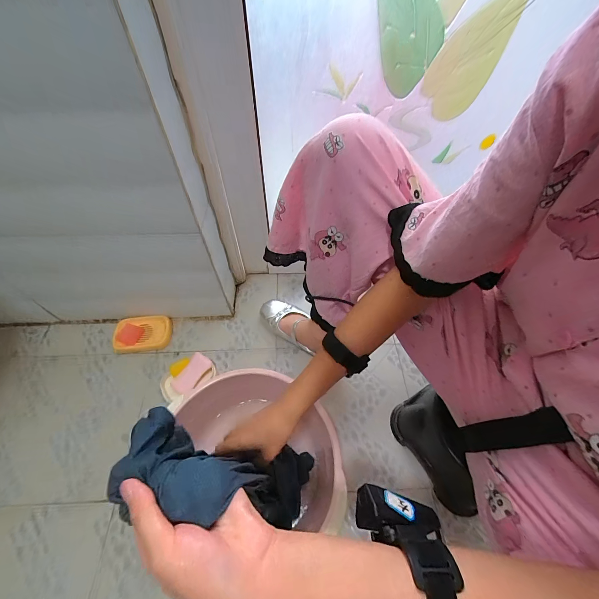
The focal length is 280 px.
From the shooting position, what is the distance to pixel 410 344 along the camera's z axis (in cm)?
42.3

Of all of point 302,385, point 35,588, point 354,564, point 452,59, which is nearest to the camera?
point 354,564

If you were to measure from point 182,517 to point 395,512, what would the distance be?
0.176 m

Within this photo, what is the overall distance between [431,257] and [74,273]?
67.0 centimetres

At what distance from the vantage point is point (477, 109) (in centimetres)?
47.3

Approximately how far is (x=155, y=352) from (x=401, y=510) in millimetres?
630

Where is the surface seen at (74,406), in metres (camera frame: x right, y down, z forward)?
(-0.501, 0.238, 0.620)

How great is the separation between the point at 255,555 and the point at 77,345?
72.8 centimetres

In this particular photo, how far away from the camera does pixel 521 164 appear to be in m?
0.205

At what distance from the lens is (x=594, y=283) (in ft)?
0.646

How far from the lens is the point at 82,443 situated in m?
0.582

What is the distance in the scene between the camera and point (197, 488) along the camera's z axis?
0.209m

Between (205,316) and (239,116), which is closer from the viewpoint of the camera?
(239,116)

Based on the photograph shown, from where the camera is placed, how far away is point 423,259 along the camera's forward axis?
297 mm

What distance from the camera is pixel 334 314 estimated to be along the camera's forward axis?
0.532 metres

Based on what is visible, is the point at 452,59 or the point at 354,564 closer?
the point at 354,564

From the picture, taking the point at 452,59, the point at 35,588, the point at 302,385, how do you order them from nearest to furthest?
the point at 302,385
the point at 452,59
the point at 35,588

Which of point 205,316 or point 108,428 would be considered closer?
point 108,428

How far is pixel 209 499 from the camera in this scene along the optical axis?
0.683ft

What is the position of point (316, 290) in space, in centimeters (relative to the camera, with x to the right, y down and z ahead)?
(3.0, -1.7, 49.8)

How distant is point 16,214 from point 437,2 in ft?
2.291

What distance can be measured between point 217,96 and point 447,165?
1.446 feet

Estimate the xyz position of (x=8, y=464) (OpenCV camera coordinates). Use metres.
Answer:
(-0.578, 0.329, 0.552)
